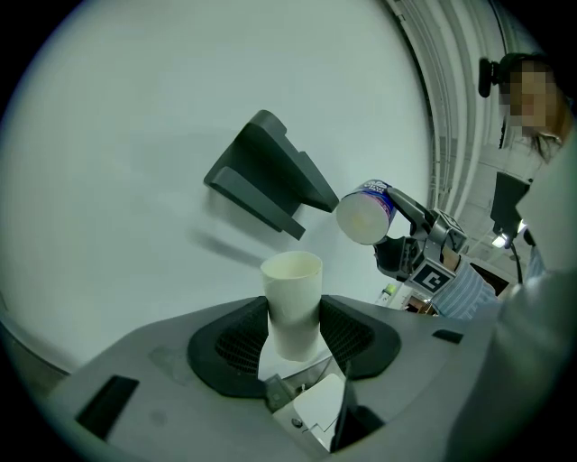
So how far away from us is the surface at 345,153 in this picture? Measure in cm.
Approximately 30.2 cm.
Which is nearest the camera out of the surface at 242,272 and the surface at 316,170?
The surface at 316,170.
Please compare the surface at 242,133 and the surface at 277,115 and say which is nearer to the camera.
The surface at 242,133.
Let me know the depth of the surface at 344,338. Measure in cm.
Approximately 6.2 cm.
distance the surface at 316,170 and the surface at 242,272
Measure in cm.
Approximately 23.3 cm.
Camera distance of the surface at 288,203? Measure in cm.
Approximately 26.4 cm.
